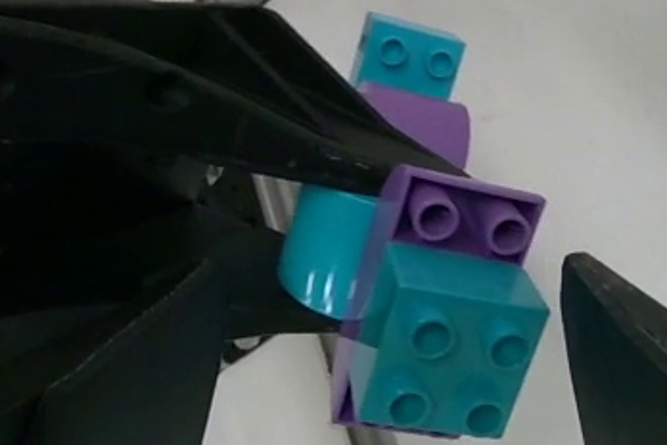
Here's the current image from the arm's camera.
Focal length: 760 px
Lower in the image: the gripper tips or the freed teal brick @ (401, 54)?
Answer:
the gripper tips
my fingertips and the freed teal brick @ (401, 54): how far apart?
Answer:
9.9 centimeters
